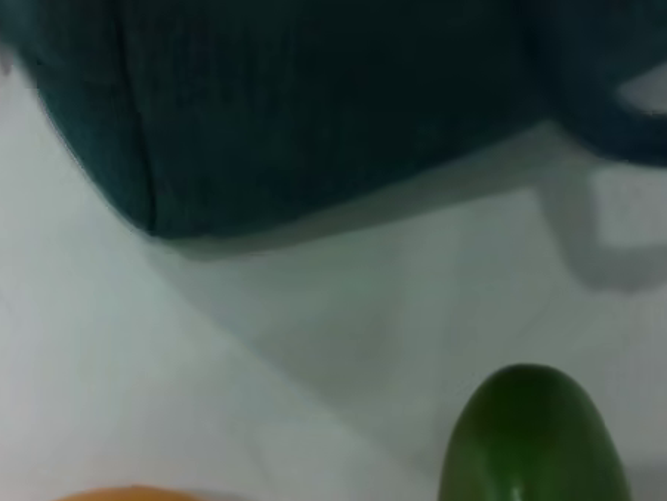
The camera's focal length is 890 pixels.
Any idea how far the surface at (558, 185) is from the surface at (58, 408)? No need to be exact.
Answer:
Around 6 in
Estimate the distance from the camera to the surface at (592, 371). No need to be exact.
Answer:
Around 10 in
Depth of the surface at (58, 408) from the viewer? No need to be exact.
Answer:
Around 10 in
What is the depth value of the surface at (558, 185)? No need to be exact.
Answer:
Around 11 in
i need the depth for the surface at (300, 426)
No need to be exact.
Answer:
Around 10 in
What's the depth to the surface at (52, 170)? No need to be exact.
Answer:
Around 11 in
The surface at (587, 314) is how far from the surface at (300, 426)? No need to be exact.
Answer:
Around 4 in
what depth is the surface at (658, 455) at
No need to be exact.
Answer:
Around 10 in
